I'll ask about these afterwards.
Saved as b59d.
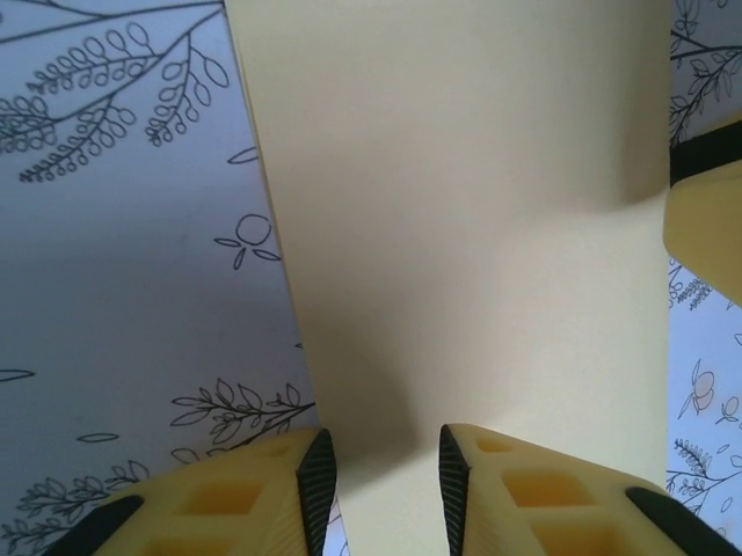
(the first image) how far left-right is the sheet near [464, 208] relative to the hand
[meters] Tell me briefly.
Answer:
0.017 m right or so.
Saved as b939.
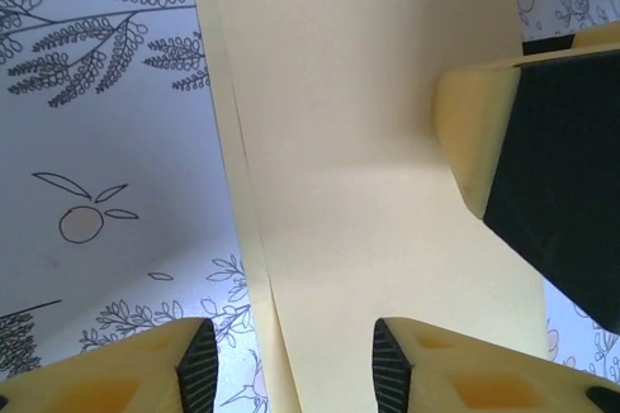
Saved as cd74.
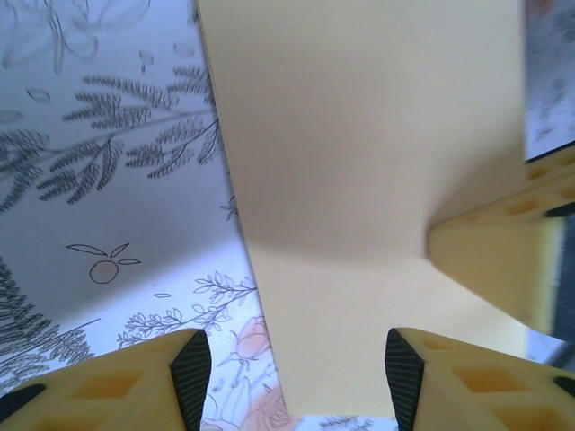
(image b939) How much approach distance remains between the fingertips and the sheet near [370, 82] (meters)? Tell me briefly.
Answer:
Estimated 0.065 m.
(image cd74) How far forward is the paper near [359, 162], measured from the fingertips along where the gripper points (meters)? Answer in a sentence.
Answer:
That'd be 0.049 m.
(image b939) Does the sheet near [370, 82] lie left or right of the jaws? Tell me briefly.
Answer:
right
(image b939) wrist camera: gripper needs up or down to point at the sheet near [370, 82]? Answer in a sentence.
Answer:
Camera frame says up.
